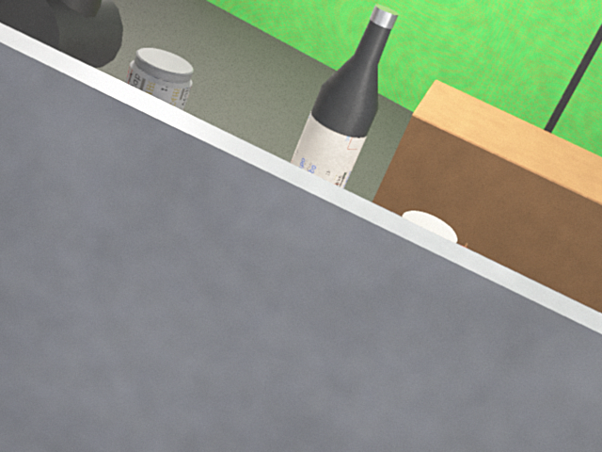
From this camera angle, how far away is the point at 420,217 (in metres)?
0.909

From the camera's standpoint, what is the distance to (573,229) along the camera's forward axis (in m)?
2.191

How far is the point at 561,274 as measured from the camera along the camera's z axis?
2.247 meters

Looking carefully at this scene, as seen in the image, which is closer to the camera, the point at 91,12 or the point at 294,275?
the point at 294,275

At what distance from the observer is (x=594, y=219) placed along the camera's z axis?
2.166m

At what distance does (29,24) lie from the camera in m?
0.882

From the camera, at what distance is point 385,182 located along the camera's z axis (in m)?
2.296

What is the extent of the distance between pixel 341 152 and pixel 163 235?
62.6 centimetres

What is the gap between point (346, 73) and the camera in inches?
38.26

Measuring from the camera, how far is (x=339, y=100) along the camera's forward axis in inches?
38.22

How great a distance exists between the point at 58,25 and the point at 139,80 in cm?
22.7

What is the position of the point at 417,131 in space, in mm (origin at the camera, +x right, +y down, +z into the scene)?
(317, -258, 2216)

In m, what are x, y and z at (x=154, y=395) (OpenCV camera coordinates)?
(-0.076, 0.089, 0.428)

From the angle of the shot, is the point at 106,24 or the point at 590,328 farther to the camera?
the point at 106,24

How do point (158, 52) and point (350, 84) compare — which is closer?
point (350, 84)

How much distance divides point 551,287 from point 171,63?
1.506 m

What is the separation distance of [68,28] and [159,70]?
21.1 cm
